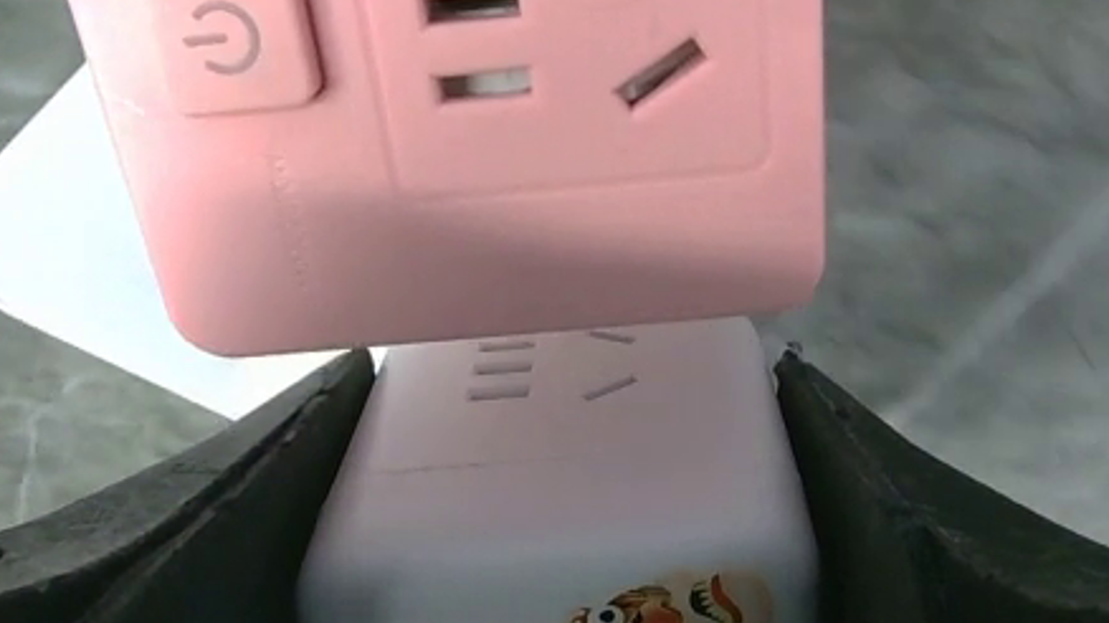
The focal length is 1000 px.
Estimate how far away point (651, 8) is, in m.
0.086
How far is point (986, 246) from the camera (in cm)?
16.8
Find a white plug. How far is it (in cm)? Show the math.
Location: (558, 588)
Endpoints: (302, 603), (813, 592)
Size in the image = √((813 − 302)² + (603 − 592)²) = 511 px
Physical size ≈ 5.1 cm
Depth = focal length × physical size ÷ size in the image = 1000 × 5.1 ÷ 511 = 10.0 cm
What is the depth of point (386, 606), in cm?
9.7
